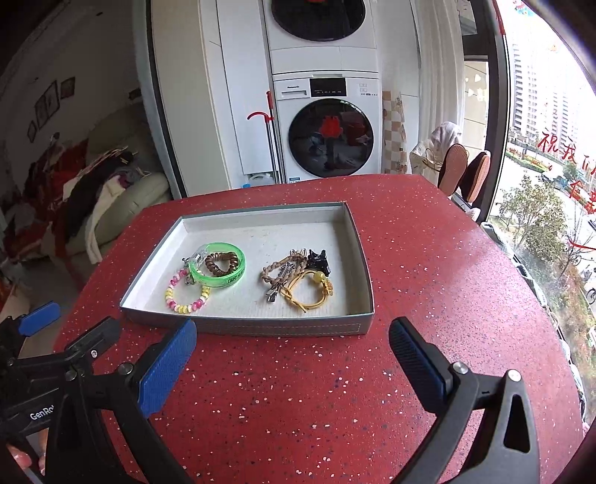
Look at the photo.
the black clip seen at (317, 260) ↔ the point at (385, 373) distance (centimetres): 15.0
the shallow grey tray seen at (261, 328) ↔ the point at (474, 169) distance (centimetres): 99.4
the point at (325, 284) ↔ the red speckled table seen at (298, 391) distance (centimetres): 11.3
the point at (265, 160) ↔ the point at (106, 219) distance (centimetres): 95.9
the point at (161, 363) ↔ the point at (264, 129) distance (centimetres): 135.0
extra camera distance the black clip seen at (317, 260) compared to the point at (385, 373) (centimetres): 9.8
